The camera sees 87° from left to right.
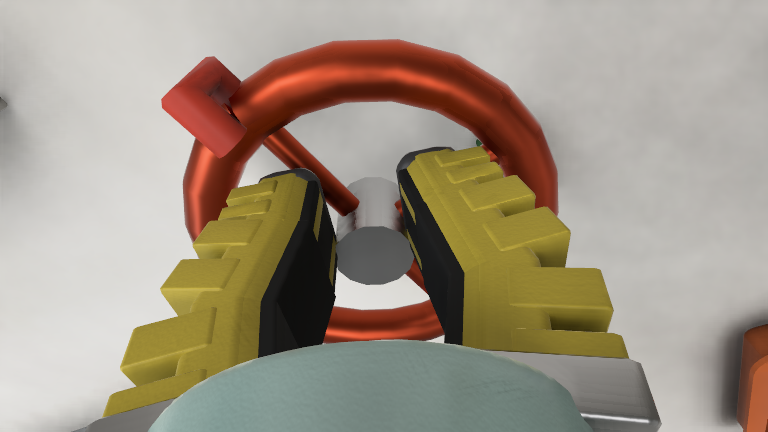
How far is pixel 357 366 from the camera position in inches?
1.69

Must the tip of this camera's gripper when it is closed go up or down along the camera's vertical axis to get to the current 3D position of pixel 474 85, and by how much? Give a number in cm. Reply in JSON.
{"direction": "up", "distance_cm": 3.6}

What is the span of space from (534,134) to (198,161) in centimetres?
9.6

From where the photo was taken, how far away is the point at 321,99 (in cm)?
10.5

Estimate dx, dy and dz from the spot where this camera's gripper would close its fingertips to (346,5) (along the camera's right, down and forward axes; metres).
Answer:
(-0.012, -0.098, 0.066)

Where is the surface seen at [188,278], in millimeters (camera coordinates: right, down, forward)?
(-41, 13, 85)

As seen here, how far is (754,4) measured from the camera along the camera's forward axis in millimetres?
189

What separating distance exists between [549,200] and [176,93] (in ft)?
0.351

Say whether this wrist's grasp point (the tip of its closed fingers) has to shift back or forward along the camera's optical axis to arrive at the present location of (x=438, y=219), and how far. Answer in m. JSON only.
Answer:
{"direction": "back", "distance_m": 0.027}

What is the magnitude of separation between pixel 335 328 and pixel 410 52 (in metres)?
0.110

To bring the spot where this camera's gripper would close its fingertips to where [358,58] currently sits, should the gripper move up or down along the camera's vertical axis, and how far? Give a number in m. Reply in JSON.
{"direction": "up", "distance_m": 0.042}

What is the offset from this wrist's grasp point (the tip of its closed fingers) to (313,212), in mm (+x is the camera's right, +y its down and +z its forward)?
(-14, -3, -13)

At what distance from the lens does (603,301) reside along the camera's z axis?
6.5cm

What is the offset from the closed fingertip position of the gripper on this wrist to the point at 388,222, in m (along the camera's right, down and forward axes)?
(0.006, -0.001, 0.007)

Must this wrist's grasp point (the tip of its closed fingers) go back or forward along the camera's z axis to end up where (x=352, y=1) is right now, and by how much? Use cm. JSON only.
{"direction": "forward", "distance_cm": 6.5}

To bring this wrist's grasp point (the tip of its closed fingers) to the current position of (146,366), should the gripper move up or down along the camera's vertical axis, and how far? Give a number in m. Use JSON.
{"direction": "down", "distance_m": 0.024}

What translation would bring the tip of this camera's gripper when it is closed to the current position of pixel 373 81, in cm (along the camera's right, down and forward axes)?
(0.2, -3.6, -1.6)

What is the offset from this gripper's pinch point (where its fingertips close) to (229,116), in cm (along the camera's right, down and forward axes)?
(-3.2, -2.6, -2.3)

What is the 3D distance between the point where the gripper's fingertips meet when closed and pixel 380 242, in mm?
11

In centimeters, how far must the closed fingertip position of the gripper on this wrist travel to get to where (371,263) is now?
1.9
